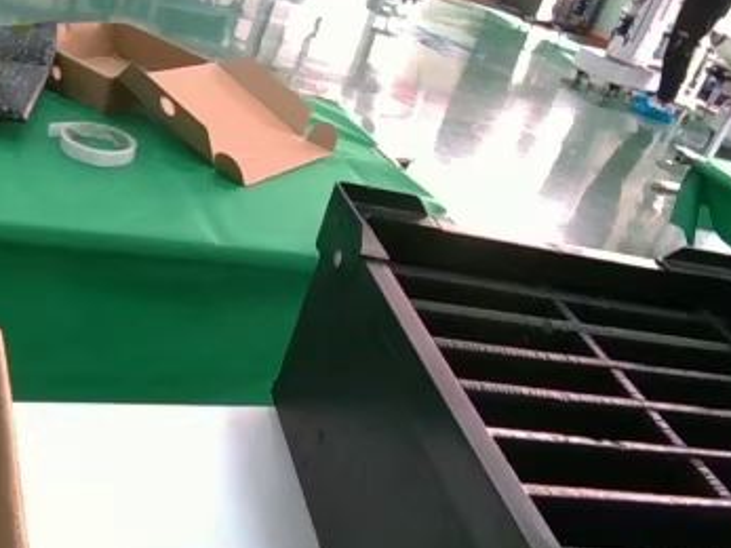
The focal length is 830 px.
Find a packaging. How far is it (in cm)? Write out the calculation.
Location: (228, 108)
Edges: (60, 28), (320, 158)
Span in pixels = √((320 - 60)² + (158 - 28)²) = 291 px
Real span ≈ 40.6 cm
Depth = focal length × real span / span in pixels = 830 × 40.6 / 291 = 115.8 cm
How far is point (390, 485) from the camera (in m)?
0.402
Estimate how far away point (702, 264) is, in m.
0.597
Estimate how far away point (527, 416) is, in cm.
43.5
